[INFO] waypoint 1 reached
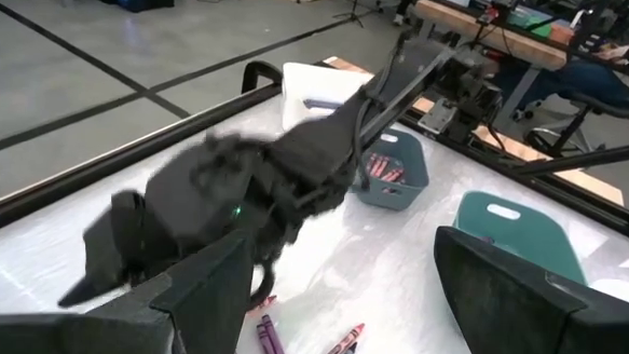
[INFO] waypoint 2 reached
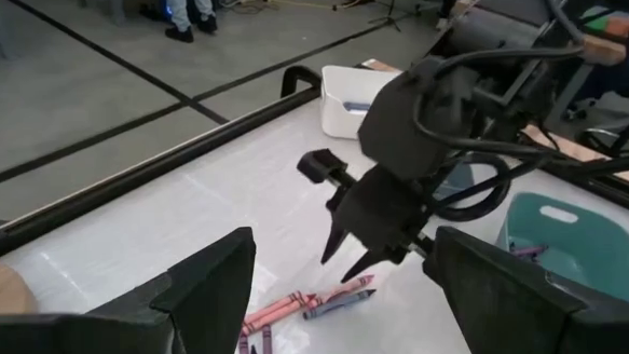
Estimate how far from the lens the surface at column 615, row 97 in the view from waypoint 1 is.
Roughly 181.9 cm.

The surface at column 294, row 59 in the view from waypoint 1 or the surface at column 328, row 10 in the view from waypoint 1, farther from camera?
The surface at column 328, row 10 in the view from waypoint 1.

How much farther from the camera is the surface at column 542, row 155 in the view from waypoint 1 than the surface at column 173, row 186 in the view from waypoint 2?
33.2 cm.

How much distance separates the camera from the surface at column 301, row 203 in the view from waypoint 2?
Roughly 52.0 cm.

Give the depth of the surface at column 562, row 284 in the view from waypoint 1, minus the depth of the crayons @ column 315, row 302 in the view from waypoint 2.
-32.4 cm.

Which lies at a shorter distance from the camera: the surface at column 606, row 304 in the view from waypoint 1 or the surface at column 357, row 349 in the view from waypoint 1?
The surface at column 606, row 304 in the view from waypoint 1.

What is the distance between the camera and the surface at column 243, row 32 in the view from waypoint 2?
Roughly 314.2 cm.

